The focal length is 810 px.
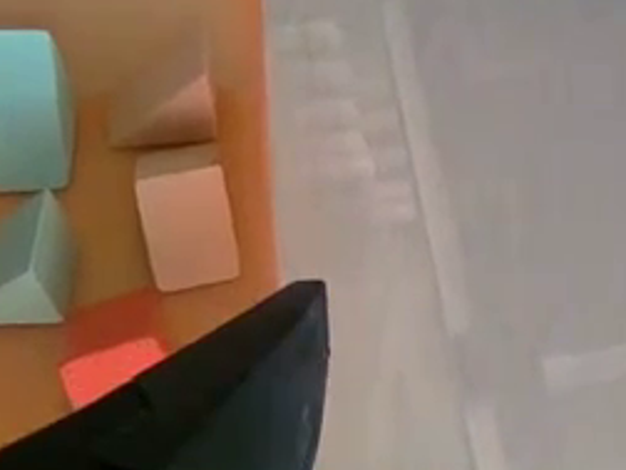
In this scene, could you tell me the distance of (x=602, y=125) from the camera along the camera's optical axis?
1.105ft

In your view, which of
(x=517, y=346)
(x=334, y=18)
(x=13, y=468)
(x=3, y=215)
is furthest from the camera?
(x=334, y=18)

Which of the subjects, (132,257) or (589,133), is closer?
(132,257)

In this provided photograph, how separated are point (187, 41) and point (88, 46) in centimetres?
3.9

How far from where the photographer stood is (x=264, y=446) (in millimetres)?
85

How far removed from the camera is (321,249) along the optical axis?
31.1 cm

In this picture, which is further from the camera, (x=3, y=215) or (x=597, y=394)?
(x=3, y=215)

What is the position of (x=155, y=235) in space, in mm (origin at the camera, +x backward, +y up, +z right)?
(-292, 0, -52)

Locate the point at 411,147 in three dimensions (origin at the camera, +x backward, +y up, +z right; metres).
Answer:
(-0.332, 0.036, 0.041)

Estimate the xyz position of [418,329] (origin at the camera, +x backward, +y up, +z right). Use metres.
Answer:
(-0.295, -0.034, 0.039)

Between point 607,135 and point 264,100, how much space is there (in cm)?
15.2

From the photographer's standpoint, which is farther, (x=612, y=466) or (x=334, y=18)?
(x=334, y=18)

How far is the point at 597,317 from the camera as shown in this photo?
29.6cm

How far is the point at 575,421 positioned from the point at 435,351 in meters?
0.055

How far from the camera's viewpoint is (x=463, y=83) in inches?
13.70

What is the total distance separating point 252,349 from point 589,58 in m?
0.312

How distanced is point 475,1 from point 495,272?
14.1 centimetres

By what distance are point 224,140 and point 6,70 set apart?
0.078m

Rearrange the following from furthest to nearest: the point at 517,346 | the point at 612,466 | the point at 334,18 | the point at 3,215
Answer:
1. the point at 334,18
2. the point at 3,215
3. the point at 517,346
4. the point at 612,466

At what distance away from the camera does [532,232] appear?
31.3cm

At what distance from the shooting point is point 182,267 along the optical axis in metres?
0.297

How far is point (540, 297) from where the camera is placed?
0.984 feet

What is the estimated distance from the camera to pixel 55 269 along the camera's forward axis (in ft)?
0.930
